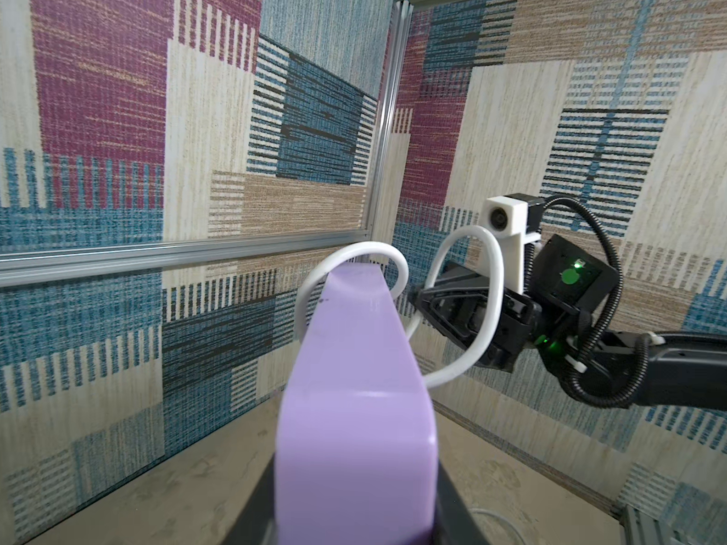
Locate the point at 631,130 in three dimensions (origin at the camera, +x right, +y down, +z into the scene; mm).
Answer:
(488, -244, 570)

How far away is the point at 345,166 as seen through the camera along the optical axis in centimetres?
77.8

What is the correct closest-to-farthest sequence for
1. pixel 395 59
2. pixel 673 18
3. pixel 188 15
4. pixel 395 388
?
pixel 395 388
pixel 188 15
pixel 673 18
pixel 395 59

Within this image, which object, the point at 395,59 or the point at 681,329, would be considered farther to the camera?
the point at 395,59

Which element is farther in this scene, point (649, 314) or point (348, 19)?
point (348, 19)

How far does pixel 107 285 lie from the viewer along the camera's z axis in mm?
422

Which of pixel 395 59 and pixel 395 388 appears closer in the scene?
pixel 395 388

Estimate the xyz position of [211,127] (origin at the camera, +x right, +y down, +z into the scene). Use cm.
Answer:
(-24.3, -21.7, 47.9)

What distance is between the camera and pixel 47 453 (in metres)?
0.413

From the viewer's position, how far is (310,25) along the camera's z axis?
0.578 m

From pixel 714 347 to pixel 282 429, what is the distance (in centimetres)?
47.0

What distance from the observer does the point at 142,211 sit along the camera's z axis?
43.5 centimetres

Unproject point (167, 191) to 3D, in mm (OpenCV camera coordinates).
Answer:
(-296, -114, 452)

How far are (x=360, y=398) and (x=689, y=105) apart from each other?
0.770m

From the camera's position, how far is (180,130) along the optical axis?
441 millimetres

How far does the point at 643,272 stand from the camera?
59.2 centimetres

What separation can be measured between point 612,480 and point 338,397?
0.888 meters

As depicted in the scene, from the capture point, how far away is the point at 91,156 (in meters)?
0.364

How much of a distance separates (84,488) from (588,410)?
3.056ft

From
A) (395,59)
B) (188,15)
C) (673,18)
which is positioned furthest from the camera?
(395,59)

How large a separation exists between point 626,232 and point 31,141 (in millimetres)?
901

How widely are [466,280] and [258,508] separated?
0.832ft

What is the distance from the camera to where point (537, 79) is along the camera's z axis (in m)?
0.638
